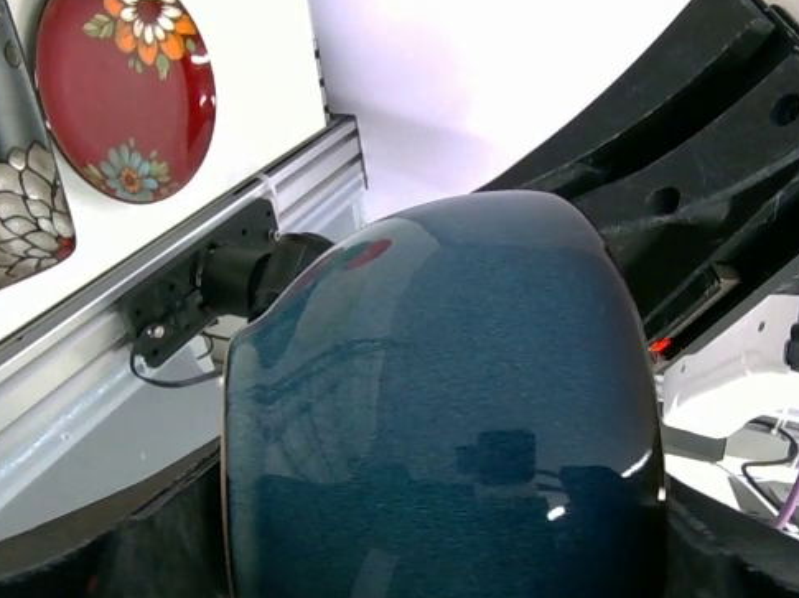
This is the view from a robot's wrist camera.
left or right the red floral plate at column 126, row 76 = left
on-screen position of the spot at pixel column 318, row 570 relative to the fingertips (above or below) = below
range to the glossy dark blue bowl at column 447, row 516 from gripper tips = 5.8 centimeters
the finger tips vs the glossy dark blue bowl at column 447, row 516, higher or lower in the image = higher
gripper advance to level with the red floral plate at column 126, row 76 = 37.2 centimeters
